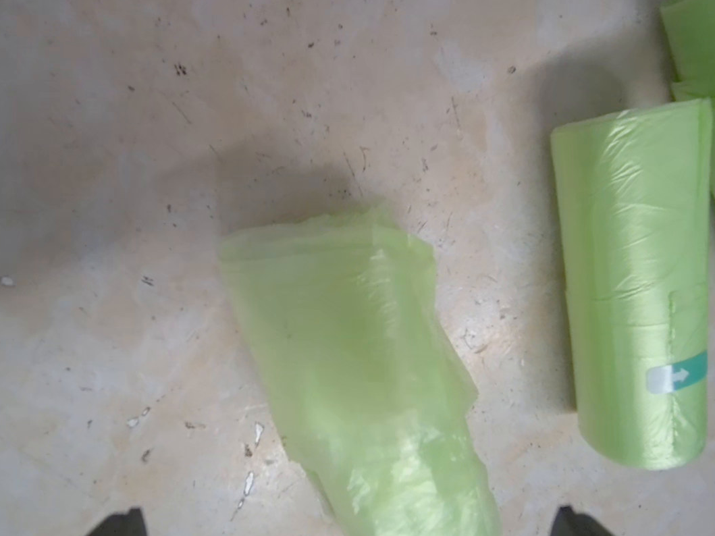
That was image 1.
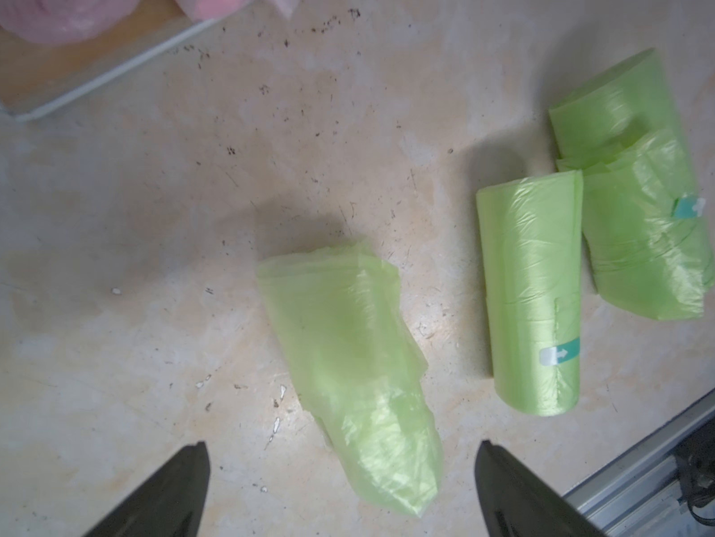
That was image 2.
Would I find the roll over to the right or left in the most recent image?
Right.
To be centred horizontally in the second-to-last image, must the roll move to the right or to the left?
Left.
